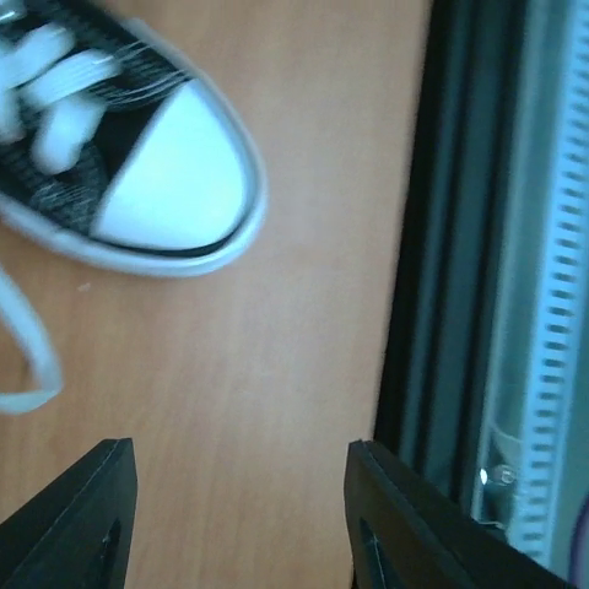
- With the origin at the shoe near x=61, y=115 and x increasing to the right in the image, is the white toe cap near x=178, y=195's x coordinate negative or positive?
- positive
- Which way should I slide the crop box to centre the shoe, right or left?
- left
